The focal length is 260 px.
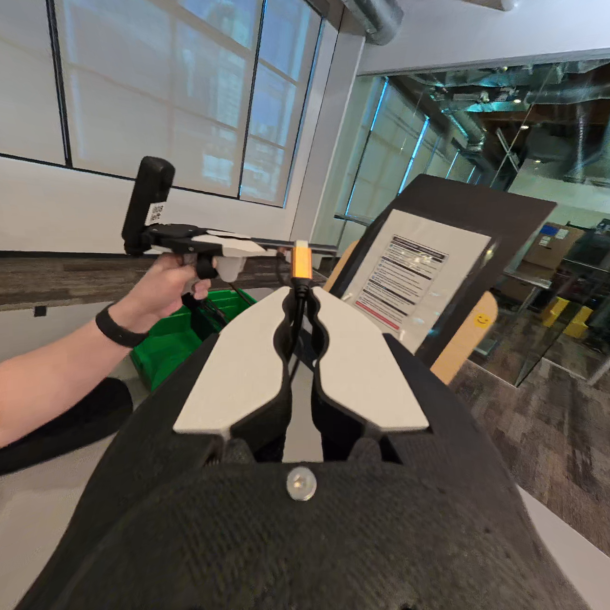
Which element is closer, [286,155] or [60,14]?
[60,14]

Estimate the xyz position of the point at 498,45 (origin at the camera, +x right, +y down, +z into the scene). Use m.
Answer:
(1.563, -2.087, 2.062)

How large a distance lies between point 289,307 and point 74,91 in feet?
9.812

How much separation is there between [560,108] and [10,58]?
6.314 metres

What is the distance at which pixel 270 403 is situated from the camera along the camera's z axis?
0.230 feet

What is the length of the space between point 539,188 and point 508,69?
3.386 m

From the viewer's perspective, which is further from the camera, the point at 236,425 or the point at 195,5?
the point at 195,5

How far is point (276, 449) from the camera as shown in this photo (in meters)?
0.441

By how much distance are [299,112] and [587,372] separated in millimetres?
4772

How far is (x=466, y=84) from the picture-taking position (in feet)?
9.863

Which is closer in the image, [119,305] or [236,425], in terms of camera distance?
[236,425]

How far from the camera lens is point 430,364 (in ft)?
1.559

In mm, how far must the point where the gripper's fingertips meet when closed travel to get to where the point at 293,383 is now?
499

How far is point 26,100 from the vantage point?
1.811 meters

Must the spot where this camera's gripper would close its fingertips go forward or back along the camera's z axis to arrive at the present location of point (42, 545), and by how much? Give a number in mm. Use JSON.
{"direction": "forward", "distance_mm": 137}

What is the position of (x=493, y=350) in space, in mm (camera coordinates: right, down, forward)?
(1941, 467, 2639)

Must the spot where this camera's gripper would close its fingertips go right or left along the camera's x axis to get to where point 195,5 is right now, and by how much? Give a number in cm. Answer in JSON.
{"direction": "left", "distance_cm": 91.4}

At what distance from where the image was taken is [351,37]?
282.5 cm

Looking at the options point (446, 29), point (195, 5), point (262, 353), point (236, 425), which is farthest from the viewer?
point (446, 29)

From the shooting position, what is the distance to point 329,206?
3733 mm

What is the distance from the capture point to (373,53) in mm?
2793

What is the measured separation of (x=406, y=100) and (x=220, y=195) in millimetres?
3611

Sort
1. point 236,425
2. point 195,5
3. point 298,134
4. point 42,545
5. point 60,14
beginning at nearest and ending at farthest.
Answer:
point 236,425 → point 42,545 → point 60,14 → point 195,5 → point 298,134

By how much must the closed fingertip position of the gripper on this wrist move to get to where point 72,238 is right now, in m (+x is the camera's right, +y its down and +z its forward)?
(-2.068, -0.586, 2.134)

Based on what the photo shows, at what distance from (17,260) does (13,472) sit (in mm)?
2682

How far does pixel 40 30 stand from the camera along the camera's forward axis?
1.722 meters

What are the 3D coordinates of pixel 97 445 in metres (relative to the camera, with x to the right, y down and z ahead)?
(-0.311, 0.211, 0.384)
